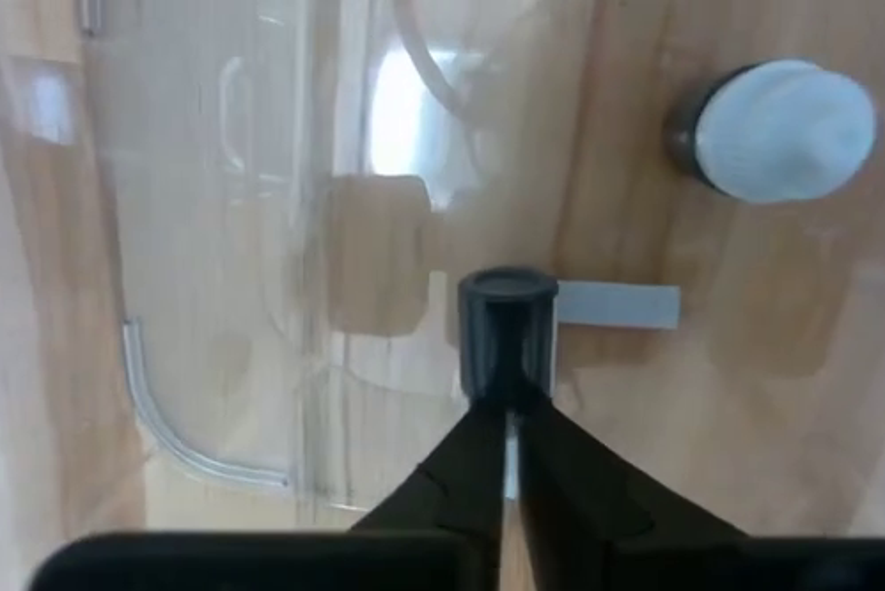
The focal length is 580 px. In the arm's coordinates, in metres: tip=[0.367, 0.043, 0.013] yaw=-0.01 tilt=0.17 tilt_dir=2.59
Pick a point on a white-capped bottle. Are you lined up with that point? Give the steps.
White-capped bottle: at (774, 130)
Spot straight below the gripper: (521, 385)
Error right in the picture ≈ 0.036 m
Error up in the picture ≈ 0.051 m
Picture right, in the arm's axes = (cos(yaw), sin(yaw)) = (cos(-0.01), sin(-0.01)) = (1.000, -0.010)
Picture up, in the arm's axes = (-sin(yaw), cos(yaw)) = (0.010, 1.000)
Move = error right × picture right + error up × picture up = 0.036 × (1.000, -0.010) + 0.051 × (0.010, 1.000) = (0.037, 0.051) m
New position = tip + move = (0.367, 0.043) + (0.037, 0.051) = (0.404, 0.094) m
Length of the move = √(0.037² + 0.051²) = 0.063 m
Lined up (within 0.02 m)? 0.063 ≥ 0.02, so no
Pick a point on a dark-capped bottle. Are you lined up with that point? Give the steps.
Dark-capped bottle: at (506, 327)
Spot straight below the gripper: (521, 385)
Error right in the picture ≈ -0.001 m
Error up in the picture ≈ 0.020 m
Picture right, in the arm's axes = (cos(yaw), sin(yaw)) = (cos(-0.01), sin(-0.01)) = (1.000, -0.010)
Picture up, in the arm's axes = (-sin(yaw), cos(yaw)) = (0.010, 1.000)
Move = error right × picture right + error up × picture up = -0.001 × (1.000, -0.010) + 0.020 × (0.010, 1.000) = (-0.001, 0.020) m
New position = tip + move = (0.367, 0.043) + (-0.001, 0.020) = (0.366, 0.063) m
Length of the move = √((-0.001)² + 0.020²) = 0.02002 m
Lined up (within 0.02 m)? 0.02002 ≥ 0.02, so no
